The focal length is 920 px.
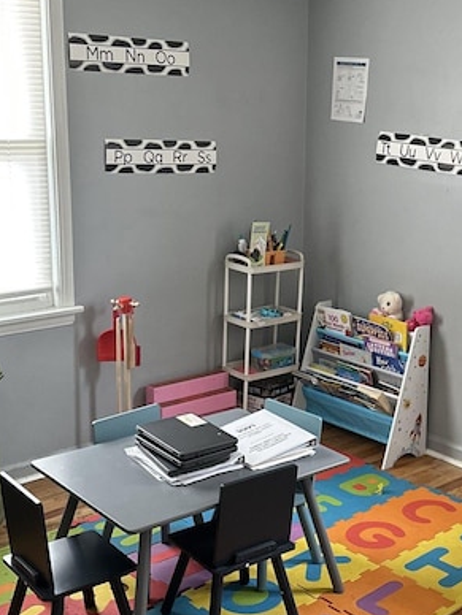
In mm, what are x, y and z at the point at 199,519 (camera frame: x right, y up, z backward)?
(-103, -708, -3086)

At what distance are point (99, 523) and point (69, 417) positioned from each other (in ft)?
2.15

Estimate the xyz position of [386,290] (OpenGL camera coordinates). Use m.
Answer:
(0.79, 0.08, -4.59)

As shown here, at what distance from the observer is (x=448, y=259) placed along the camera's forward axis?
4.25 meters

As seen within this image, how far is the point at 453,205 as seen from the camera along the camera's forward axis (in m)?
4.19

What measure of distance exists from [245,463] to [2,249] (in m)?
1.68

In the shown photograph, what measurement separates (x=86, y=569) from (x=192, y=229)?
6.98ft

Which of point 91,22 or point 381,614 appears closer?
point 381,614

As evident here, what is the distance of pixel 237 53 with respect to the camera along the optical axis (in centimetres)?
454

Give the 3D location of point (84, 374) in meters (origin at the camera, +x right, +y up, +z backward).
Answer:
(-0.67, -0.31, -4.32)

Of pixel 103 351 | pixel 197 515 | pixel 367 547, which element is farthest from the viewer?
pixel 103 351

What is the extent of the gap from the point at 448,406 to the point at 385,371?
0.35 meters

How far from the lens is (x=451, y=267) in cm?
423

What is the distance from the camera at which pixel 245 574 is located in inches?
130

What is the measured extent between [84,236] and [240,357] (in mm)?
1147

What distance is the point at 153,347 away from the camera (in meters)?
4.55

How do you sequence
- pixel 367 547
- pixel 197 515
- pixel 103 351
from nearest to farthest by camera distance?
pixel 197 515 < pixel 367 547 < pixel 103 351

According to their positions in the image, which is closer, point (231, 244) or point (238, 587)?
point (238, 587)

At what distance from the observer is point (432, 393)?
4.43m

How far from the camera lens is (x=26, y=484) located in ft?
13.7

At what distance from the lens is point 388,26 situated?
4.36 meters

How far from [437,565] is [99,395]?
178cm
